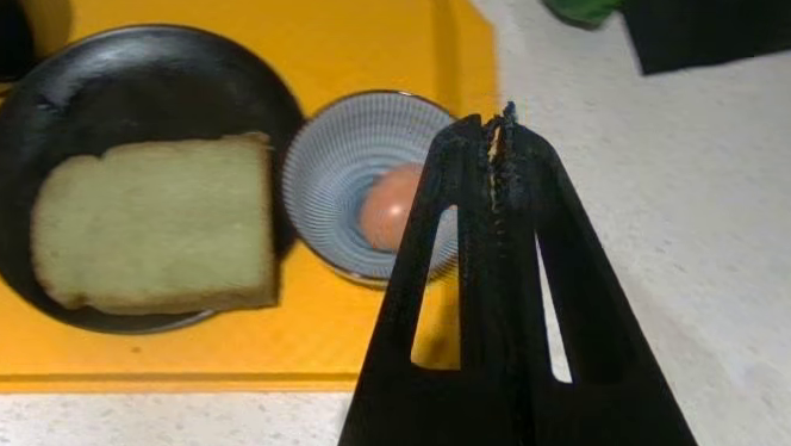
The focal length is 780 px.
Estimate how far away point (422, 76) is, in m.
0.534
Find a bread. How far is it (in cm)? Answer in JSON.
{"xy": [154, 212], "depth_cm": 44.6}
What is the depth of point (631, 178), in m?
0.520
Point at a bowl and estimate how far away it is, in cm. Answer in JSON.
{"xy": [371, 131], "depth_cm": 46.8}
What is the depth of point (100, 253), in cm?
43.5
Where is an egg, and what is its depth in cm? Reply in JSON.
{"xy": [387, 203], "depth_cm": 44.4}
